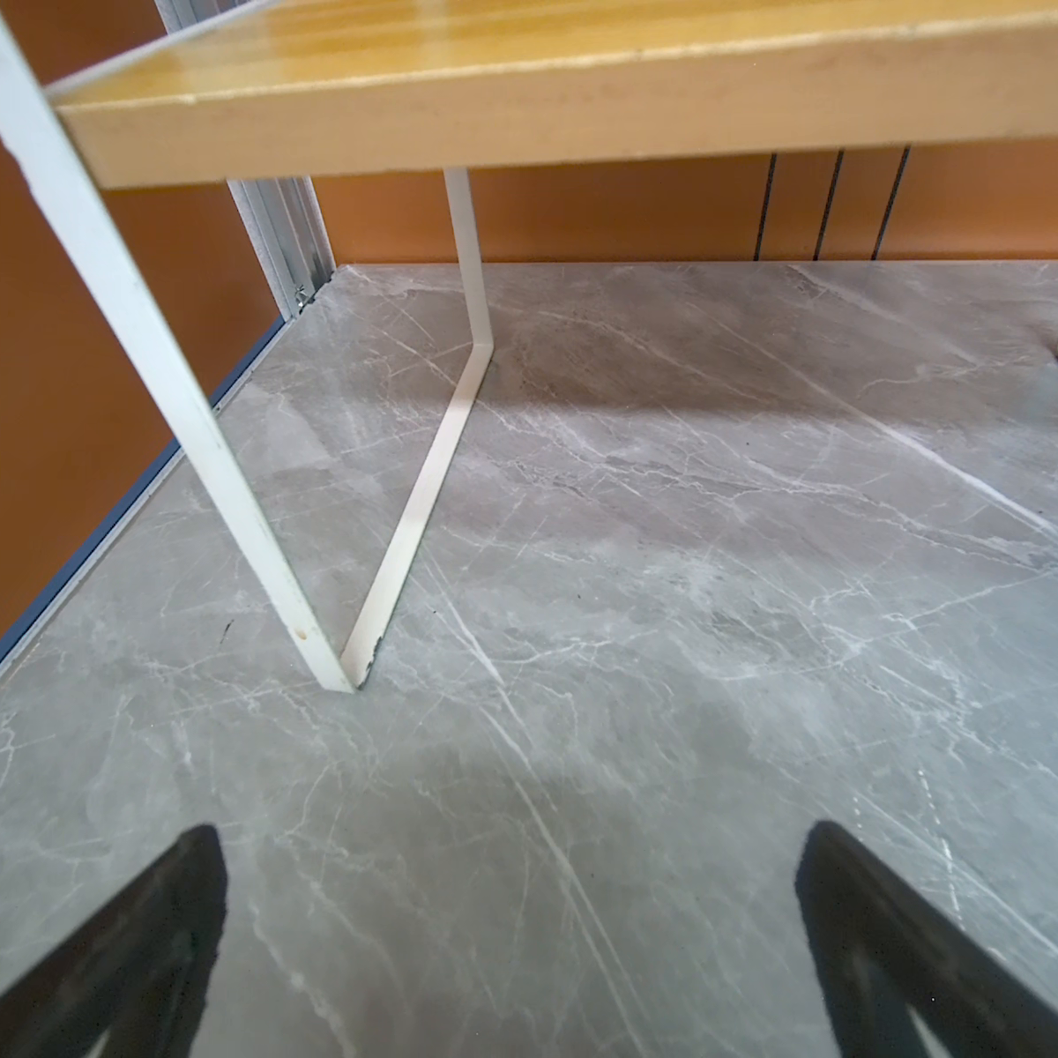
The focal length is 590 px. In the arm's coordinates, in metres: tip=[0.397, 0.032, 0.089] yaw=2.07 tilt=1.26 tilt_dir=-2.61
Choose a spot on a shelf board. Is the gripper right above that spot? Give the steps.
Shelf board: at (299, 85)
Spot straight below the gripper: (539, 971)
Error right in the image ≈ -0.021 m
Error up in the image ≈ 0.067 m
Image right, in the arm's axes = (cos(yaw), sin(yaw)) = (cos(2.07), sin(2.07)) = (-0.479, 0.878)
Image up, in the arm's axes = (-sin(yaw), cos(yaw)) = (-0.878, -0.479)
Move = error right · image right + error up · image up = -0.021 · (-0.479, 0.878) + 0.067 · (-0.878, -0.479) = (-0.049, -0.051) m
Target = tip + move = (0.397, 0.032) + (-0.049, -0.051) = (0.348, -0.019) m
Distance to move = √((-0.049)² + (-0.051)²) = 0.071 m
Lined up (within 0.02 m)? 0.071 ≥ 0.02, so no
